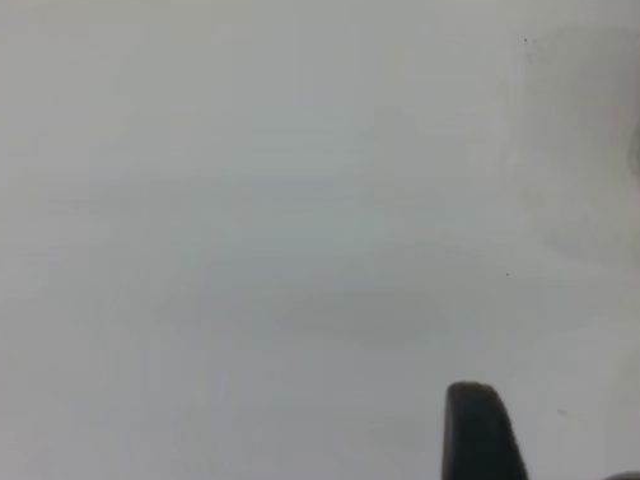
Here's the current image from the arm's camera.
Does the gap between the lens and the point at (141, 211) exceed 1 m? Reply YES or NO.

NO

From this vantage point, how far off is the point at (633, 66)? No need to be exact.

0.60 m

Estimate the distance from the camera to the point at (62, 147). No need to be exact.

0.59 m

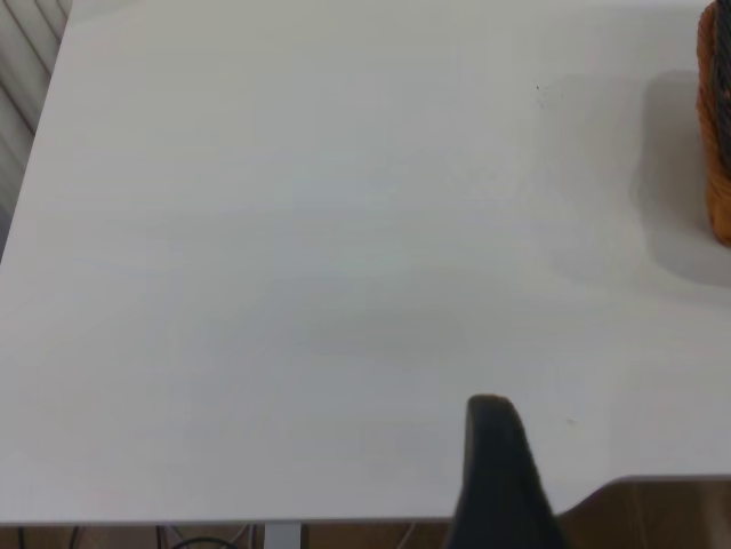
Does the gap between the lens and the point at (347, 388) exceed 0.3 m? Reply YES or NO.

YES

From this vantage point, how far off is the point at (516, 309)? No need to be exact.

0.52 m

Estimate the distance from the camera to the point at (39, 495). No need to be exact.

0.47 m

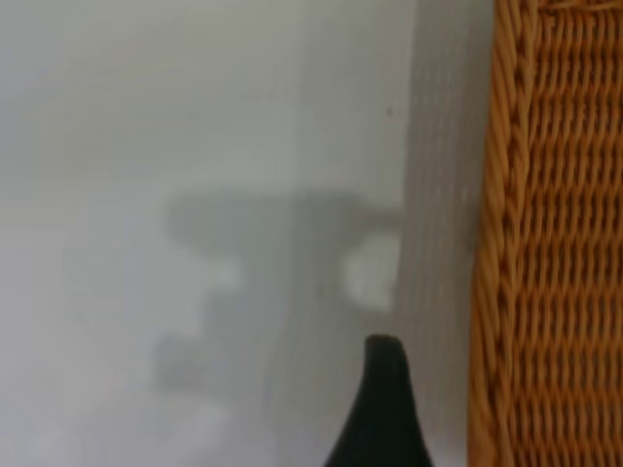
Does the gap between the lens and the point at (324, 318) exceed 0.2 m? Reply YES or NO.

YES

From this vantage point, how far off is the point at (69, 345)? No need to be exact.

0.29 m

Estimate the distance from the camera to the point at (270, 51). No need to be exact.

0.31 m

